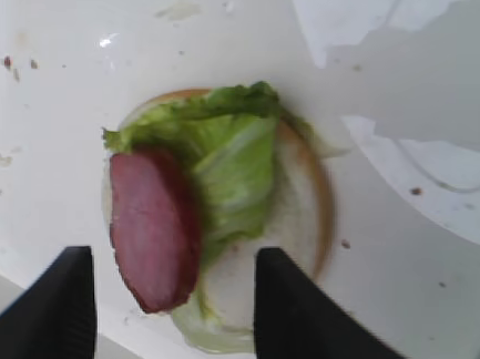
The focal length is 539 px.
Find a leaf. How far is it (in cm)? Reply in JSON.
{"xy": [234, 152], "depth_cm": 16.5}
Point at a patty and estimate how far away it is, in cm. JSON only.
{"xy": [153, 227], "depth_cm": 18.1}
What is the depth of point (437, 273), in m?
0.18
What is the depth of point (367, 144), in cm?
17.8
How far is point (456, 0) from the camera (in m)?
0.15
